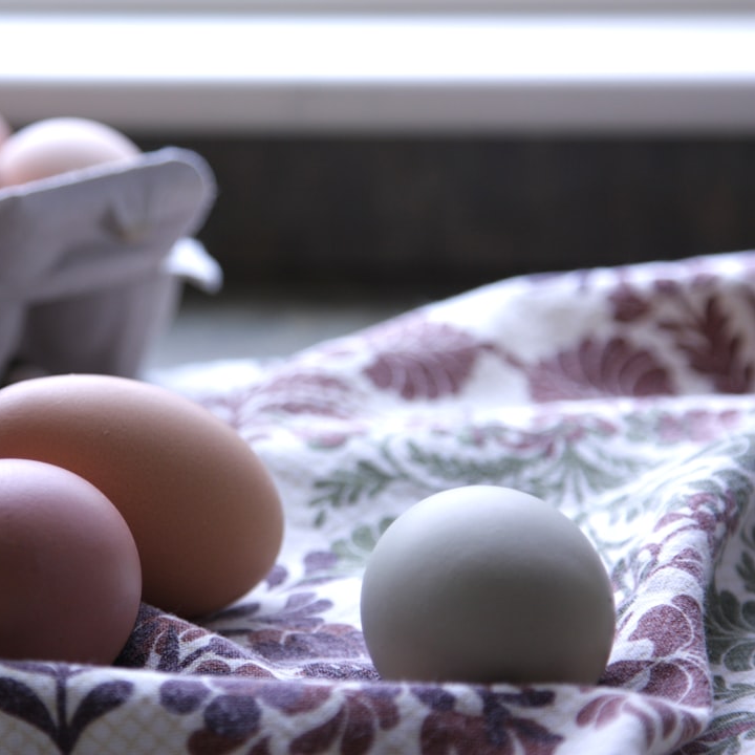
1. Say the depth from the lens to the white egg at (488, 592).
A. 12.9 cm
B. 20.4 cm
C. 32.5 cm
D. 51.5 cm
C
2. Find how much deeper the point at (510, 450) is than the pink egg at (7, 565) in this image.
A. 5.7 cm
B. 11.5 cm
B
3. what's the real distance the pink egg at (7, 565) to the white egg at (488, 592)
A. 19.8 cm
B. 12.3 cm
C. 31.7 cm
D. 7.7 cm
D
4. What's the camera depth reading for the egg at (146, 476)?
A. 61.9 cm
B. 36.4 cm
B
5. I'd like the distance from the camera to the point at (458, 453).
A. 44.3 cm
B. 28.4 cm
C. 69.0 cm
A
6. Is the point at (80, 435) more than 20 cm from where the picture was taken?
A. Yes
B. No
A
